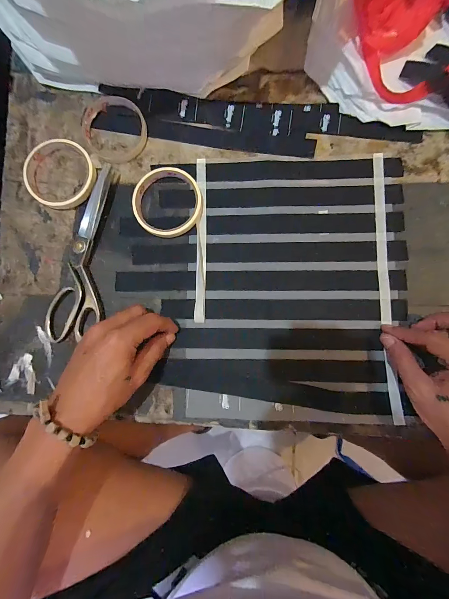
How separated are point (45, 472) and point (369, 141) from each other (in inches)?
19.70

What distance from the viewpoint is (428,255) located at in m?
0.322

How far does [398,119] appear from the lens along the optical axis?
12.84 inches

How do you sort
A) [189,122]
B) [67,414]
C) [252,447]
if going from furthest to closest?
[252,447]
[189,122]
[67,414]

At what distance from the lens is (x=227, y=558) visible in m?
0.297

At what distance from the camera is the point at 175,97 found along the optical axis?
350 mm

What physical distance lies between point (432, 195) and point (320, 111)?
176 mm

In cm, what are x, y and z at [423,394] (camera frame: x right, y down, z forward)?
(20.2, 9.6, 26.7)

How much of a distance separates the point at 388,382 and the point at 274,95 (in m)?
0.387

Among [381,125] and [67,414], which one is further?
[381,125]

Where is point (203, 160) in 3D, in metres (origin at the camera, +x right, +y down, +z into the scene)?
(-0.028, -0.184, 0.349)

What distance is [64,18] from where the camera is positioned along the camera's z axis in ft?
0.962

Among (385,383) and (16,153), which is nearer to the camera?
(385,383)

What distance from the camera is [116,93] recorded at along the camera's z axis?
0.356m

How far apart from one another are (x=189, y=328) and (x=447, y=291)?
315 millimetres

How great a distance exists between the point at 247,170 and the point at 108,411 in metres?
0.328

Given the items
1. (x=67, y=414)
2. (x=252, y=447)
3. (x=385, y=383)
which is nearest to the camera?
(x=67, y=414)

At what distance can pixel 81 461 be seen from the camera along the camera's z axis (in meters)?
0.325

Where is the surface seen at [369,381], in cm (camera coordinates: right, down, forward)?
(17.2, 9.7, 31.3)

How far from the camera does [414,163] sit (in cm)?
33.3

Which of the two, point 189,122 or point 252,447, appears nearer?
point 189,122

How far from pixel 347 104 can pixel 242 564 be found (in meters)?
0.551

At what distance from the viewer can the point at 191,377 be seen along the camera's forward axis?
323 mm
